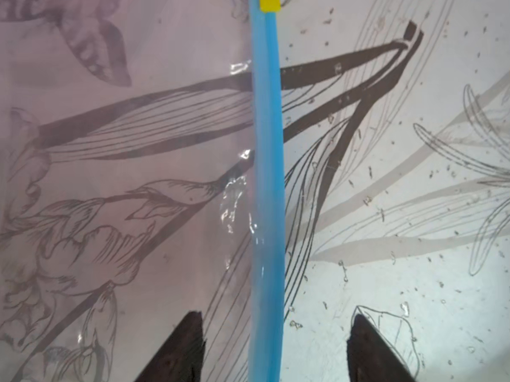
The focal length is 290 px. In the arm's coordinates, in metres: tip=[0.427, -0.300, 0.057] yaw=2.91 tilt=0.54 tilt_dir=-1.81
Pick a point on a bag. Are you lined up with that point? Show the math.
Bag: at (93, 218)
Going straight down, the gripper lands at: (277, 288)
Error right in the picture ~ -0.087 m
Error up in the picture ~ 0.032 m
Picture right, in the arm's axes = (cos(yaw), sin(yaw)) = (cos(2.91), sin(2.91)) = (-0.973, 0.230)
Picture up, in the arm's axes = (-sin(yaw), cos(yaw)) = (-0.230, -0.973)
Move = error right * picture right + error up * picture up = -0.087 * (-0.973, 0.230) + 0.032 * (-0.230, -0.973) = (0.077, -0.051) m
Goal = tip + move = (0.427, -0.300) + (0.077, -0.051) = (0.504, -0.351) m
Distance to move = sqrt(0.077**2 + (-0.051)**2) = 0.092 m
Lined up (within 0.02 m)? 0.092 >= 0.02, so no
